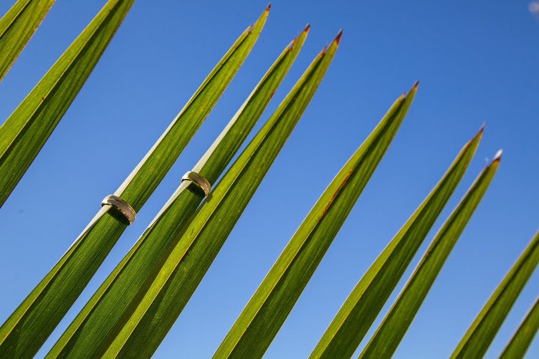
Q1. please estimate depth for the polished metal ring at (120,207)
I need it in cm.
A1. Roughly 41.7 centimeters from the viewpoint.

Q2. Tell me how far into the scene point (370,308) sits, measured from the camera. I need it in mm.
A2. It's roughly 405 millimeters from the lens.

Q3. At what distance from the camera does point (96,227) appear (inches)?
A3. About 16.3 inches.

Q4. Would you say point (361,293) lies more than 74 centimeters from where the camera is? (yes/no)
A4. No

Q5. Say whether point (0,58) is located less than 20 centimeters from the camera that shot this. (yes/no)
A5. No

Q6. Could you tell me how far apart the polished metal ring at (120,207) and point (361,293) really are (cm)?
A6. Estimated: 13.7 centimeters.

